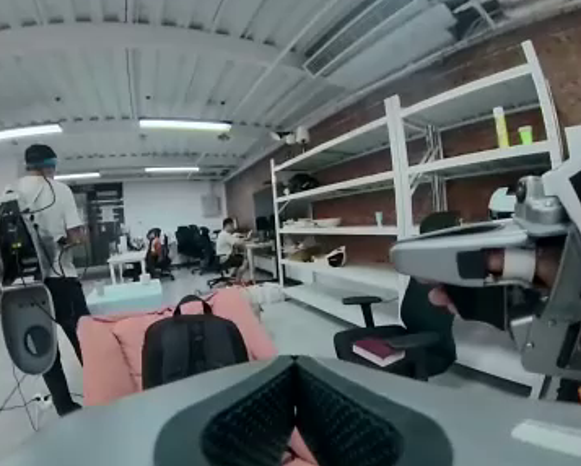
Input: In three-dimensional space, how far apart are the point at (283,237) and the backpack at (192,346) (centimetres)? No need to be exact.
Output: 303cm
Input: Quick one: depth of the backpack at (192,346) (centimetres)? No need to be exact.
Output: 55cm
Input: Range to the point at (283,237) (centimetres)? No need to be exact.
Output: 357cm
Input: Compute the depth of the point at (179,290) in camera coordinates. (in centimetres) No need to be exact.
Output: 452cm
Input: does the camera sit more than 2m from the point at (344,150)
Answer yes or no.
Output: yes
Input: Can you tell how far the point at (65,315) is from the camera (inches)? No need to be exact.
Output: 41in
